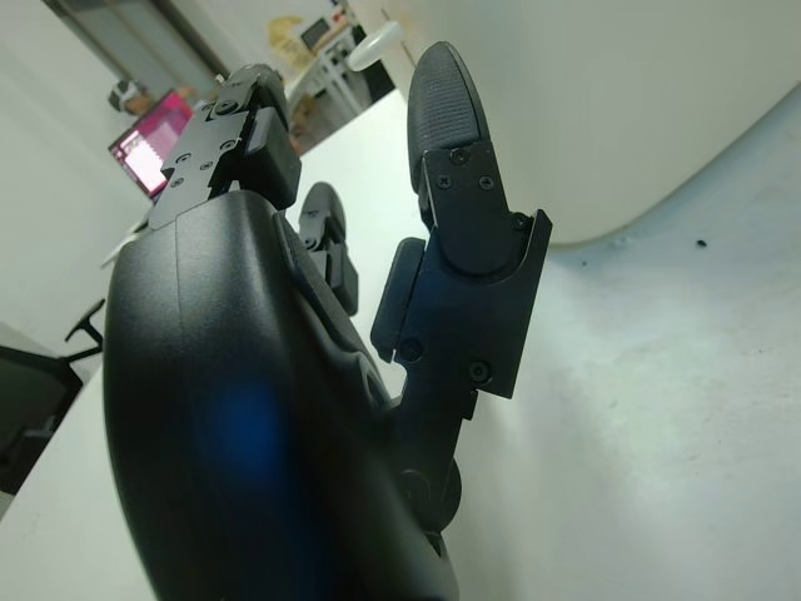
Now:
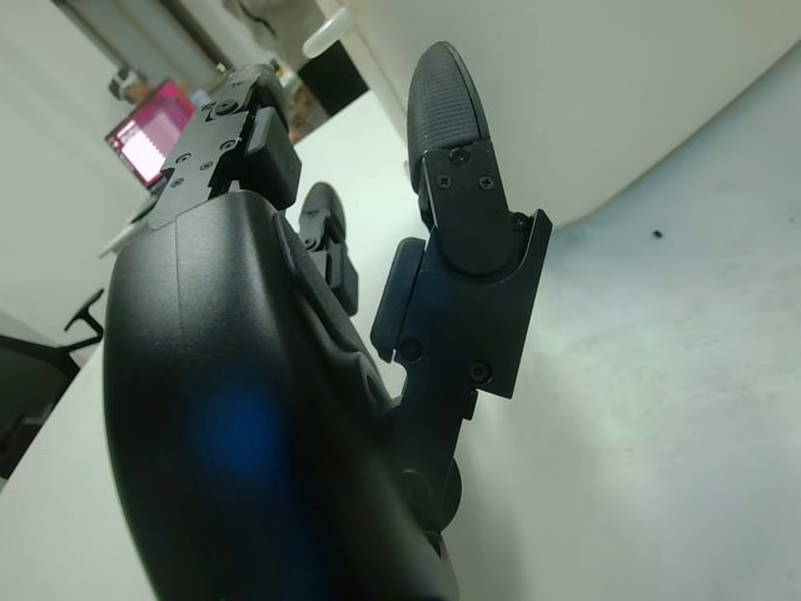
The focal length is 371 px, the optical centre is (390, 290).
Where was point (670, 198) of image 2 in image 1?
[709, 208]
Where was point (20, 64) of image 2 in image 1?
[22, 75]
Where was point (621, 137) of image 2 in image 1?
[661, 148]
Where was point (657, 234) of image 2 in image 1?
[701, 244]
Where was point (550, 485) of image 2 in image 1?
[612, 495]
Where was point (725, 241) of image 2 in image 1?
[770, 250]
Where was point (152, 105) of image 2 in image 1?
[155, 116]
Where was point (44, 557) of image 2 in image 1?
[60, 574]
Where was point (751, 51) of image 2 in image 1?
[782, 66]
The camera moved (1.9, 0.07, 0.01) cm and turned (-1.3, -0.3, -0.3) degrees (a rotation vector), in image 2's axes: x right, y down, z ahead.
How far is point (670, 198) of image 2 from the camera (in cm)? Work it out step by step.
Same point in image 1: (709, 208)
Lens distortion: small
Corrected for the turn = (709, 208) rotated by (1.3, 0.3, 0.3) degrees = (715, 200)
Disparity in x = 715 - 670 = 45 px
Pixels from centre = 715 - 390 = 325 px
Depth = (focal length * move right - pixels from centre * move ahead) / disparity = (371 * 1.9 - 325 * 0.01) / 45 = (704.9 - 3.25) / 45 = 701.65 / 45 = 15.6 cm
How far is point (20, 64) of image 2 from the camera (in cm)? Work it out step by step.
Same point in image 1: (22, 75)
Lens distortion: too large to triangulate
Depth: about 191.3 cm
